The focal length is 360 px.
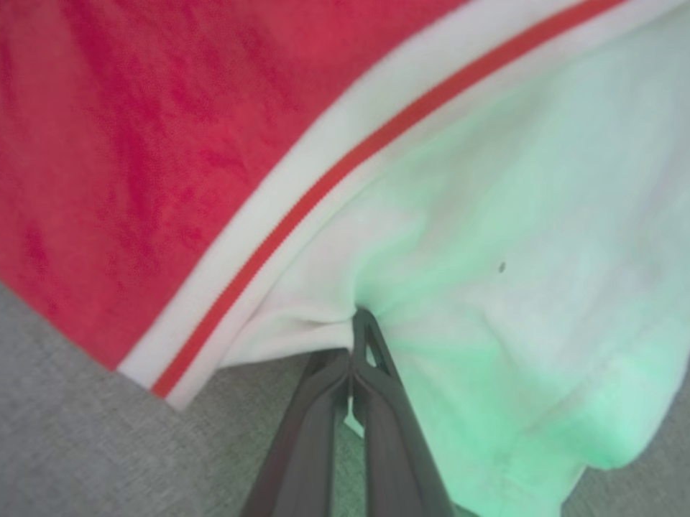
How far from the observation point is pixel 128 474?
0.098m

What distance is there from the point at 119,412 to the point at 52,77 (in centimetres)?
8.9

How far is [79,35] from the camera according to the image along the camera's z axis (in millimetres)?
84

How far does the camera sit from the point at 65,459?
9.5cm

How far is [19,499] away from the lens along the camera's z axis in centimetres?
9.3

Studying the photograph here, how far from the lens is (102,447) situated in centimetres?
9.7

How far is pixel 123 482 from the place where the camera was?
0.098 m

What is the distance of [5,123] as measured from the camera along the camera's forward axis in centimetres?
8.4

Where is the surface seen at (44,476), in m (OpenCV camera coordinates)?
(-0.083, 0.061, 0.094)

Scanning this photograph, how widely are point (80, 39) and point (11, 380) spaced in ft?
0.297

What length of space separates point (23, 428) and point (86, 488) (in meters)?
0.024

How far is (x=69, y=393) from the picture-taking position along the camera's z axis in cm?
9.5

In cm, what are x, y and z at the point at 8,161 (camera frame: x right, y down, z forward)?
(-8.3, -2.4, 8.4)

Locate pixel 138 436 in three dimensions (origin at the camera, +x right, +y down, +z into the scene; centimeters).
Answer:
(-5.8, 5.0, 9.8)

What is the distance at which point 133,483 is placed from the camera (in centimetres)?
9.9
